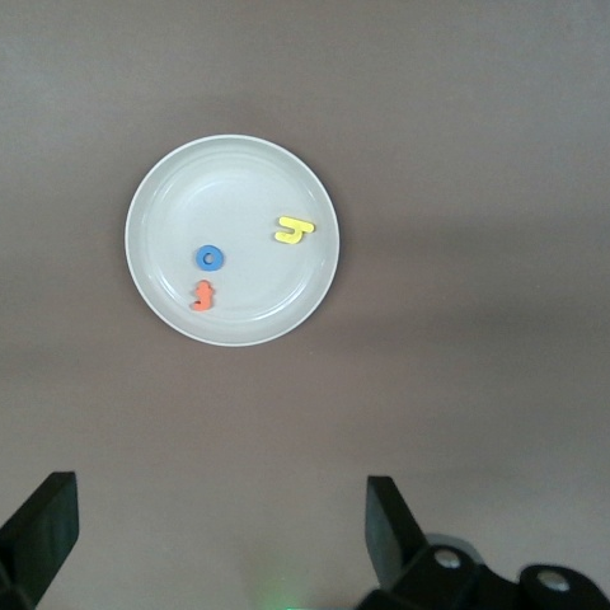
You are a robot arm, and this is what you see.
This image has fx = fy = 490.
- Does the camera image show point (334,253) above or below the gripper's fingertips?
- Point (334,253) appears above the gripper's fingertips in the camera image.
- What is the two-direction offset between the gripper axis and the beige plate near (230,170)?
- Go 12 mm to the left and 150 mm up.
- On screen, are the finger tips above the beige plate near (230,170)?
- No.
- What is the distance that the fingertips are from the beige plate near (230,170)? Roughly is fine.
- About 338 mm straight-line.
